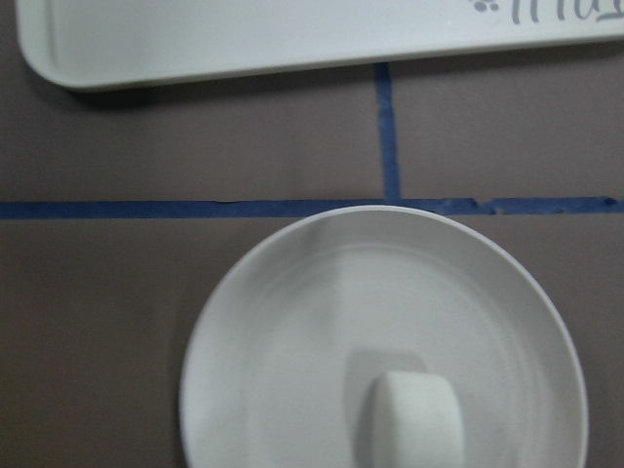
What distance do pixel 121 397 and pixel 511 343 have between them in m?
0.216

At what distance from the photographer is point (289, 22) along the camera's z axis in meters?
0.276

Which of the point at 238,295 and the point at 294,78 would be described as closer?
the point at 238,295

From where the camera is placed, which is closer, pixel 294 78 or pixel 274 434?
pixel 274 434

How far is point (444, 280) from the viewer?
25.5 cm

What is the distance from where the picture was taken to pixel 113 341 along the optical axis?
250mm

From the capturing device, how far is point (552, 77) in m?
0.282

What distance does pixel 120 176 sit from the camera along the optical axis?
26.2 centimetres

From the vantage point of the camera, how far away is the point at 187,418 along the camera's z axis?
226mm

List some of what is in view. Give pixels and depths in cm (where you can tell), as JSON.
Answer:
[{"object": "bun", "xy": [409, 425]}, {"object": "plate", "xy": [255, 331], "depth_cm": 24.5}]

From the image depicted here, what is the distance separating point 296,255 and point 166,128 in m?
0.110

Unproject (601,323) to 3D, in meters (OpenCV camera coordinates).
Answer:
(0.169, 0.051, 0.264)

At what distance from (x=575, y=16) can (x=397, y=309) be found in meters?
0.216

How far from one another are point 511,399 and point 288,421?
12.3 centimetres

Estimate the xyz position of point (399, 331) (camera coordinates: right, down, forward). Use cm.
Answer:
(4.8, 5.3, 25.2)

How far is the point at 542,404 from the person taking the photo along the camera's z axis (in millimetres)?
244

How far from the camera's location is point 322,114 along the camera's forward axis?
0.894 feet
